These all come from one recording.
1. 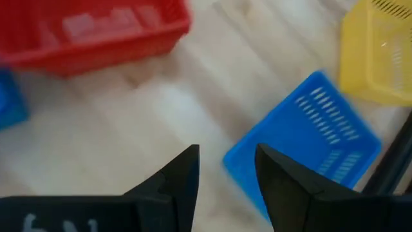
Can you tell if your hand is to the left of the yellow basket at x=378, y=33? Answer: yes
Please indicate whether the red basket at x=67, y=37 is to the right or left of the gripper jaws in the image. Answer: left
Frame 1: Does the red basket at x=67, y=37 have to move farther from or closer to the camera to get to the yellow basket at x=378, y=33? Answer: farther
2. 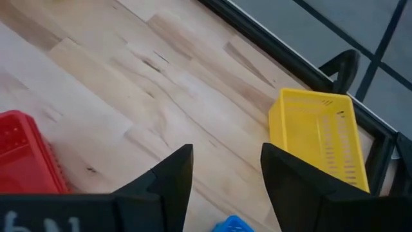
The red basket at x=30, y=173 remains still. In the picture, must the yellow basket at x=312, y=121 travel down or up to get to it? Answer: down
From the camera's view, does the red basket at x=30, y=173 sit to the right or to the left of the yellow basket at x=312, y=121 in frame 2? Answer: left
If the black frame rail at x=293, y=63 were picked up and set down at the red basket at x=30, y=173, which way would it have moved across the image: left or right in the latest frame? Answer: left
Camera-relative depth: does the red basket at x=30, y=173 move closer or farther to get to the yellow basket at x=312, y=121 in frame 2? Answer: farther
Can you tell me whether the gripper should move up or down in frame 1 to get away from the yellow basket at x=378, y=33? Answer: down
